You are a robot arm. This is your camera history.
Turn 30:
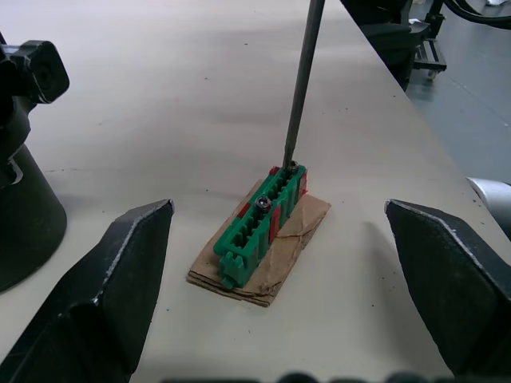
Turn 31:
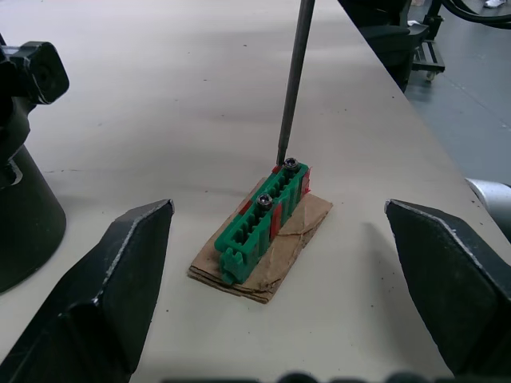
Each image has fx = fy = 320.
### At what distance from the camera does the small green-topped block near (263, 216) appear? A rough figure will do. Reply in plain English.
Roughly 10 centimeters.

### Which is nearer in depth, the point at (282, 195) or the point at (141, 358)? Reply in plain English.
Should be the point at (141, 358).

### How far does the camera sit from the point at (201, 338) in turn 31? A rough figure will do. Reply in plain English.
Roughly 8 centimeters.

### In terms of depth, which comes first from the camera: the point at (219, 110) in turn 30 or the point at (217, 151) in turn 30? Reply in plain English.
The point at (217, 151) in turn 30 is the nearer one.

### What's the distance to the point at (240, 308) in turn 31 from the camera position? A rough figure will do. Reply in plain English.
Around 9 centimeters.

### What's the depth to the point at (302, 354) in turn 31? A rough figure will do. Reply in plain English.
Its depth is about 8 centimeters.

